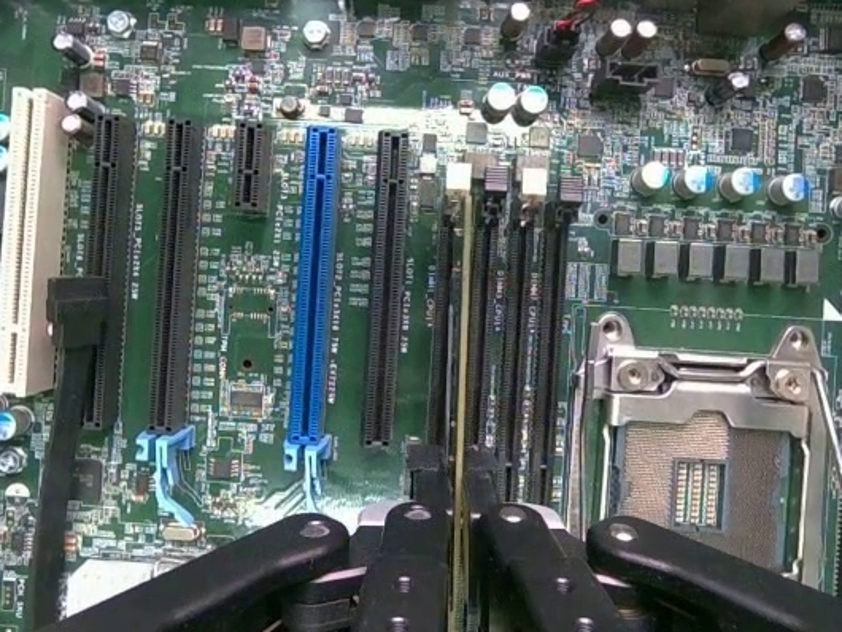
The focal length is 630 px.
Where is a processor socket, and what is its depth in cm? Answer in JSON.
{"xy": [698, 469], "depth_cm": 18.5}
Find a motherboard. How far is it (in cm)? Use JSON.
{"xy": [262, 332], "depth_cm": 18.7}
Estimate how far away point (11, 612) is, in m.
0.186
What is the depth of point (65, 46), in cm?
17.6
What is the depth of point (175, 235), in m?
0.182
